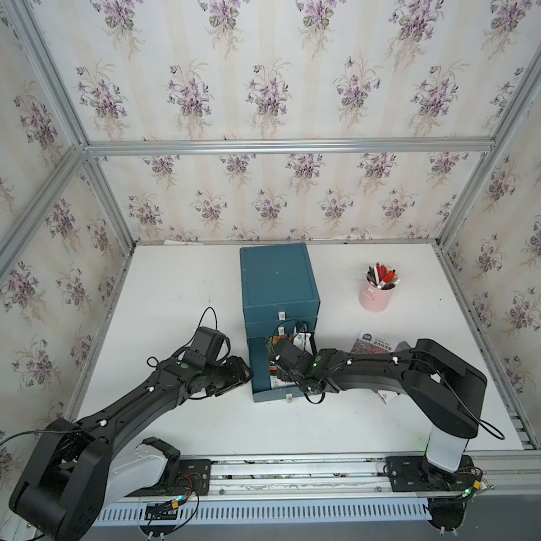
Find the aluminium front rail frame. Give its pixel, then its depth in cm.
(295, 489), 73.6 cm
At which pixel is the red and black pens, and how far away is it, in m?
(378, 275), 1.001 m
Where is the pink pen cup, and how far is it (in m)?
(374, 299), 0.973 m
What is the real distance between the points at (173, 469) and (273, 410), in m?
0.29
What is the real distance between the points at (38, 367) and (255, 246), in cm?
60.9
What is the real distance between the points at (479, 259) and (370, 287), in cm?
41.7
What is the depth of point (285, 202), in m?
1.14
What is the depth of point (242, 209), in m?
1.16
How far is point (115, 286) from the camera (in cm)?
115.3
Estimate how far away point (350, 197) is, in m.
1.14
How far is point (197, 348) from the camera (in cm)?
67.6
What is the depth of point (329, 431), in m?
0.81
